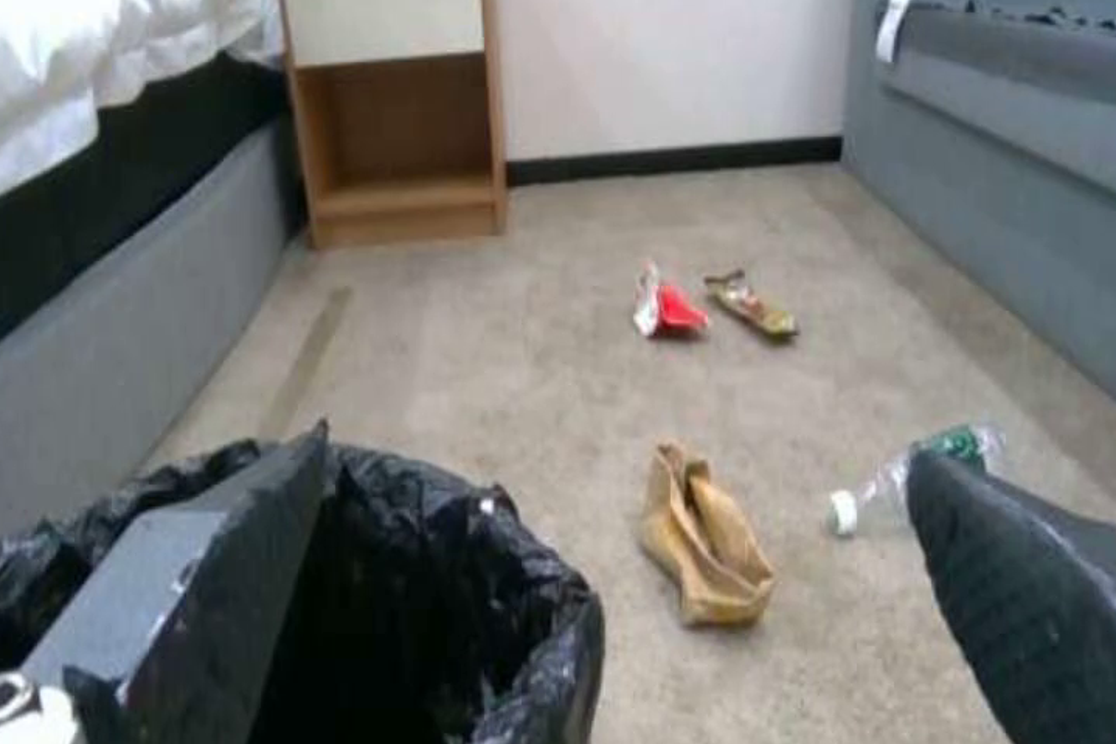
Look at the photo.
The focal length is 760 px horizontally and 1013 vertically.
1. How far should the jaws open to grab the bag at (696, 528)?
9.1 centimetres.
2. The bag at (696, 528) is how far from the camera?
72.8 centimetres.
